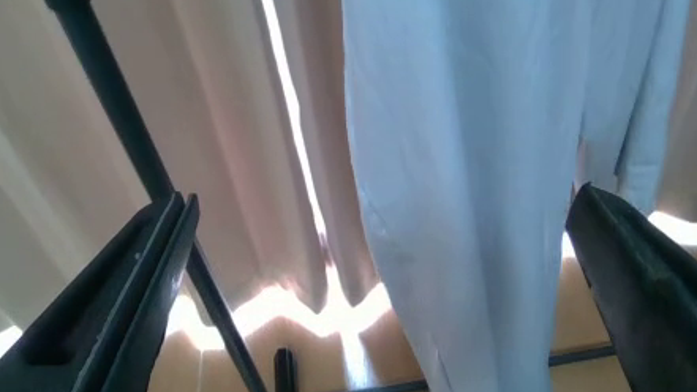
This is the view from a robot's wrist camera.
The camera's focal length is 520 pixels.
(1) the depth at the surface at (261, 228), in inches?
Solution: around 35.8 inches
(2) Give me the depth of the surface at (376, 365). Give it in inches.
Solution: around 36.0 inches
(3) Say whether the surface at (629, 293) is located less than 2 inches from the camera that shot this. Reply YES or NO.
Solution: NO
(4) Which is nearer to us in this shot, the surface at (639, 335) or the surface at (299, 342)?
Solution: the surface at (639, 335)
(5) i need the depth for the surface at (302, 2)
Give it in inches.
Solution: around 24.5 inches
